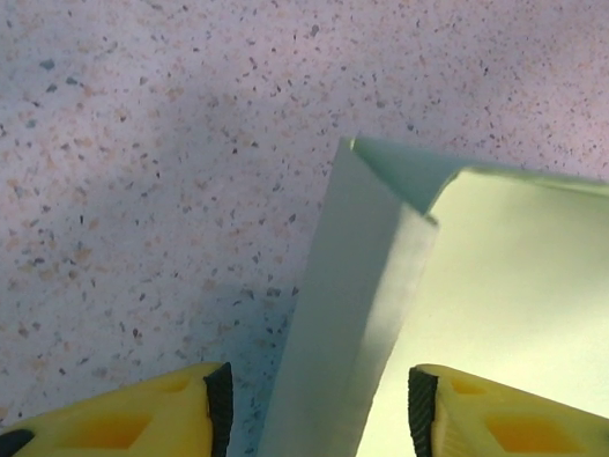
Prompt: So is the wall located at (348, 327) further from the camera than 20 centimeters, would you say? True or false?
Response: False.

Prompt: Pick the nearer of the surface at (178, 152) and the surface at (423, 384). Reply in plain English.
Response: The surface at (178, 152) and the surface at (423, 384) differ in depth, and the closer of them is the surface at (423, 384).

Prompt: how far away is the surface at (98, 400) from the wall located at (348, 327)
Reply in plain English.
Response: The Euclidean distance from the wall located at (348, 327) to the surface at (98, 400) measures 4.2 centimeters.

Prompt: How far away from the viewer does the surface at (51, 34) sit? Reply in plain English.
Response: In camera coordinates, the surface at (51, 34) has a depth of 15.1 centimeters.

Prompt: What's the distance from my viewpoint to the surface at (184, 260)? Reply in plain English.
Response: In camera coordinates, the surface at (184, 260) has a depth of 14.4 centimeters.

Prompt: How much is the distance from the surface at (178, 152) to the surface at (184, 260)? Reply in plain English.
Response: The distance from the surface at (178, 152) to the surface at (184, 260) is 3.9 centimeters.

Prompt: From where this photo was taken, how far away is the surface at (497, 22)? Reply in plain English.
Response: Seen from the camera, the surface at (497, 22) lies at a depth of 26.1 centimeters.

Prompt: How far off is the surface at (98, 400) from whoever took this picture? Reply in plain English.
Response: The surface at (98, 400) appears at a camera distance of 7.3 centimeters.

